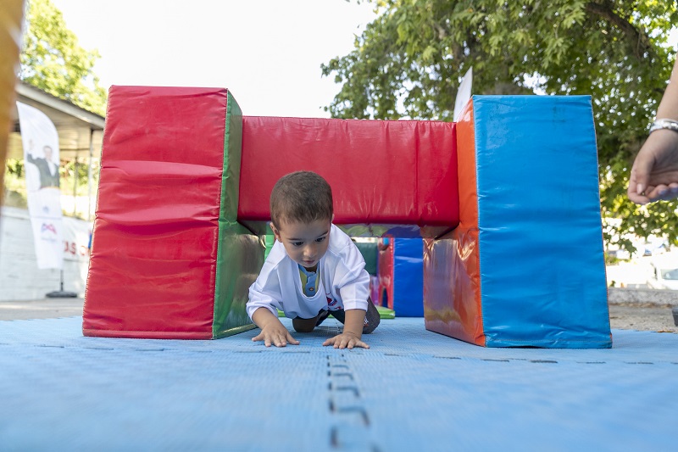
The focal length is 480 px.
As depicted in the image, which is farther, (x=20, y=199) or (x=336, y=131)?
(x=20, y=199)

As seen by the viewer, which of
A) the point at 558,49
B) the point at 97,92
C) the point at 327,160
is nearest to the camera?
the point at 327,160

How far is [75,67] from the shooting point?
20.3 m

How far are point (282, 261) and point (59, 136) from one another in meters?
11.2

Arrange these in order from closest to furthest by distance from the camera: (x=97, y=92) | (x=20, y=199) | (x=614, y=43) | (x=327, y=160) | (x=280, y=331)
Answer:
(x=280, y=331) → (x=327, y=160) → (x=614, y=43) → (x=20, y=199) → (x=97, y=92)

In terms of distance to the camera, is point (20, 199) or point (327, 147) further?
point (20, 199)

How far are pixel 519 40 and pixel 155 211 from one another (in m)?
4.43

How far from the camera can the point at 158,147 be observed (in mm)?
2641

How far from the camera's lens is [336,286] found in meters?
2.56

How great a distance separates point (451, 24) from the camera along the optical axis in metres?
6.28

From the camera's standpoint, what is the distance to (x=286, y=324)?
3979 millimetres

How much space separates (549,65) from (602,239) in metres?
4.49

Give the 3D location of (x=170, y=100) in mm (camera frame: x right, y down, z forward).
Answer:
(-945, -705, 2691)

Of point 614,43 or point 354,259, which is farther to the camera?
point 614,43

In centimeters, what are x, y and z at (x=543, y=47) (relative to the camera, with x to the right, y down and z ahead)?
(285, -249, 668)

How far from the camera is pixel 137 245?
2.53m

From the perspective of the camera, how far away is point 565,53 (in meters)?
5.72

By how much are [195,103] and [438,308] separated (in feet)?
6.69

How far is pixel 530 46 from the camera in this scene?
19.2 feet

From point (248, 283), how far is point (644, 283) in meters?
12.5

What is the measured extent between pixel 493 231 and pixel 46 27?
74.7 feet

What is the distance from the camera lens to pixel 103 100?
70.4ft

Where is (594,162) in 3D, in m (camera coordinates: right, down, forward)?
(1.36, -0.34, 2.55)
